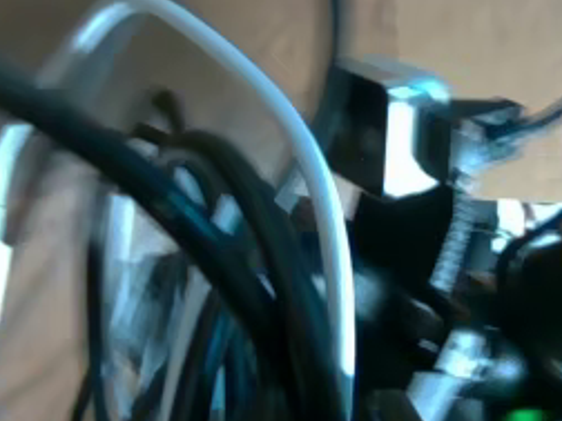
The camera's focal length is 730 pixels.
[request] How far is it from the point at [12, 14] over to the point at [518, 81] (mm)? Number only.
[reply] 704
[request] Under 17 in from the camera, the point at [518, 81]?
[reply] No.
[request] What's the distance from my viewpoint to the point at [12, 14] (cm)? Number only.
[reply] 30.1
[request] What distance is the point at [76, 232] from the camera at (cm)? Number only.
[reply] 35.4
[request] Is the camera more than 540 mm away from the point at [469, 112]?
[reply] No.
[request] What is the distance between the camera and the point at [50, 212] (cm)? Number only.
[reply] 33.4
